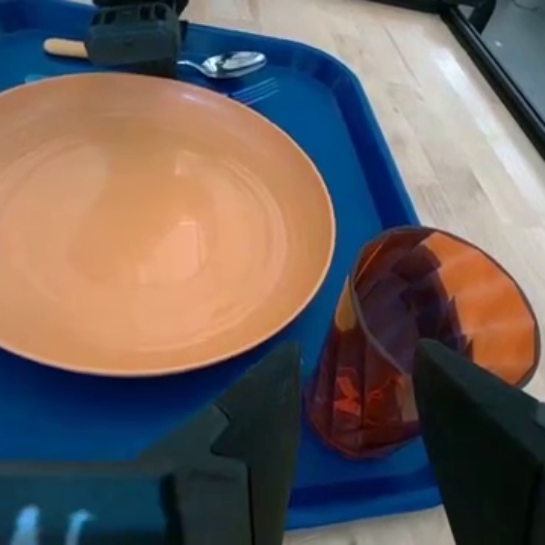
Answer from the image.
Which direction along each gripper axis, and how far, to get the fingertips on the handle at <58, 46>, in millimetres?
226 mm to the left, 94 mm up, 361 mm forward

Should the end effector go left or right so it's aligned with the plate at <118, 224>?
Left

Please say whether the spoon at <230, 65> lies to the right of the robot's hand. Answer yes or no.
No

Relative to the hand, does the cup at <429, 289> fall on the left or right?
Right

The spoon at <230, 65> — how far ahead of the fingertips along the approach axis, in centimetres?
Approximately 39.6 cm

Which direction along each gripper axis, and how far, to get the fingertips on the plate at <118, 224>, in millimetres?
135 mm to the left, 25 mm down, 215 mm forward

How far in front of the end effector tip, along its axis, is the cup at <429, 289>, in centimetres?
Approximately 12.4 cm

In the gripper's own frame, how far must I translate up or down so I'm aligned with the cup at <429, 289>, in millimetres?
34 mm down

